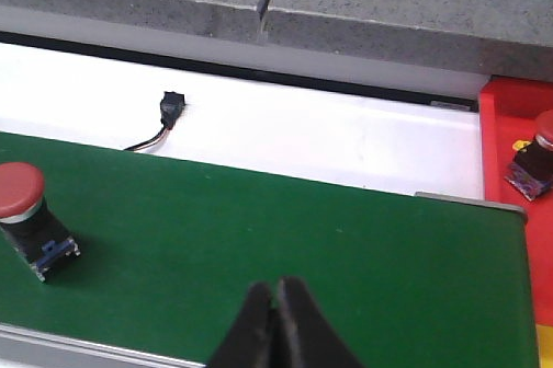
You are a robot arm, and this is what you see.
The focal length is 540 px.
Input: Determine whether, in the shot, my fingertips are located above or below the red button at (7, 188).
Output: below
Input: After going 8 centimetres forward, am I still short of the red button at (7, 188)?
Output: yes
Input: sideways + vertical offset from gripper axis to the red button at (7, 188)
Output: left 5.8 inches / down 1.6 inches
